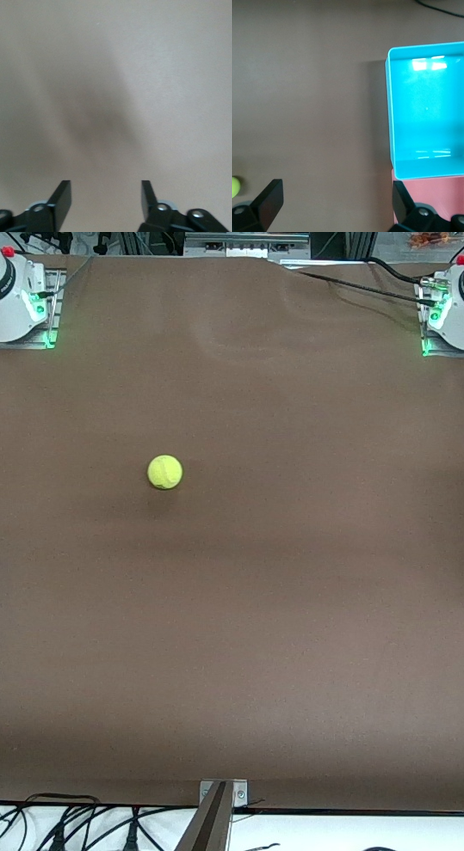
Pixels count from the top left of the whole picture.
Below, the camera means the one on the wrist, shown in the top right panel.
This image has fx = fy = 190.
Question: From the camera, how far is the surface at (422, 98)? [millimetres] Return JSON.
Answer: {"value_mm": 531}

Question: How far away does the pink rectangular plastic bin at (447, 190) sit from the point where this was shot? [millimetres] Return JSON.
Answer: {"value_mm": 552}

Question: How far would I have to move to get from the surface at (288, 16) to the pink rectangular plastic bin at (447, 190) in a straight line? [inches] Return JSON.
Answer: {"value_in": 26.9}

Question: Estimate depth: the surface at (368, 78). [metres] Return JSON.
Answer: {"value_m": 0.531}

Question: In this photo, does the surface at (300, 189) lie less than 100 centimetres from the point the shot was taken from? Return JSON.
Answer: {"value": true}

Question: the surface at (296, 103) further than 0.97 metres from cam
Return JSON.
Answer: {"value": false}

